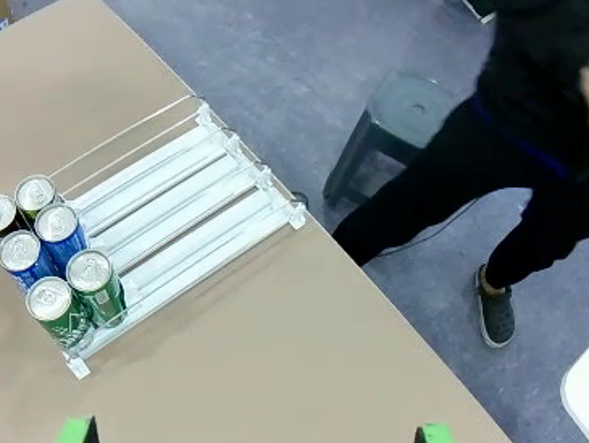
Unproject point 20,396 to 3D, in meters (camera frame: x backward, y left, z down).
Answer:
(-0.662, 0.350, 0.221)

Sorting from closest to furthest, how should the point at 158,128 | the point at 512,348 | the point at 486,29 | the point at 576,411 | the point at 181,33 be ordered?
the point at 576,411
the point at 158,128
the point at 512,348
the point at 181,33
the point at 486,29

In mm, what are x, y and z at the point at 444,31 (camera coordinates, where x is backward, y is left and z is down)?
(-2389, -658, -828)

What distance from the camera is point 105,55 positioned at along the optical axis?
0.95 meters

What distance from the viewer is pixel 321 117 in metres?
2.08

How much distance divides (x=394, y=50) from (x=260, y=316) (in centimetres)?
179.5

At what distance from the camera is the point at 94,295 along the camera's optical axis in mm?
608

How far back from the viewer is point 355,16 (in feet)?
7.72

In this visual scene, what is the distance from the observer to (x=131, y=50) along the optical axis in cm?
96.0

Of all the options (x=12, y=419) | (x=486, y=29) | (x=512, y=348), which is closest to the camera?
(x=12, y=419)

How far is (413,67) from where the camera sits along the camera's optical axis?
7.394 feet

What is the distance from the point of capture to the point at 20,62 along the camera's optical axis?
36.69 inches

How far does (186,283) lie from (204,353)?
98mm

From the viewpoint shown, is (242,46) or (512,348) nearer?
(512,348)

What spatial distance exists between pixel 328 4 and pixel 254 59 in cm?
47.6

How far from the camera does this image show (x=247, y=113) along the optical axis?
204.7 cm

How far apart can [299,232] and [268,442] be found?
0.966 feet

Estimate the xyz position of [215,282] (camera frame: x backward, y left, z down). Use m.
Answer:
(-0.768, 0.105, 0.080)

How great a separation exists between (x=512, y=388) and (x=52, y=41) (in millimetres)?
1589

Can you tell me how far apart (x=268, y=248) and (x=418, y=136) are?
86.6cm

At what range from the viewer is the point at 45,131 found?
86.2 cm

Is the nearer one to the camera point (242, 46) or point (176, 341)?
point (176, 341)

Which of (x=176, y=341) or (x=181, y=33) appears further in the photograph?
(x=181, y=33)
